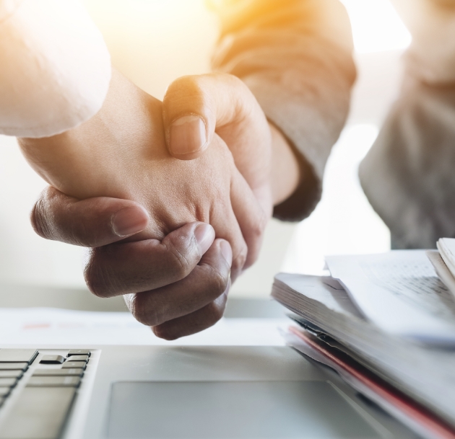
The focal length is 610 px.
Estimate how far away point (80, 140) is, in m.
0.213
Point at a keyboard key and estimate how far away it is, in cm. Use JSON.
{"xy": [53, 381], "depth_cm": 18.2}
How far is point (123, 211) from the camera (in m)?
0.223
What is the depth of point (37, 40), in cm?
17.5
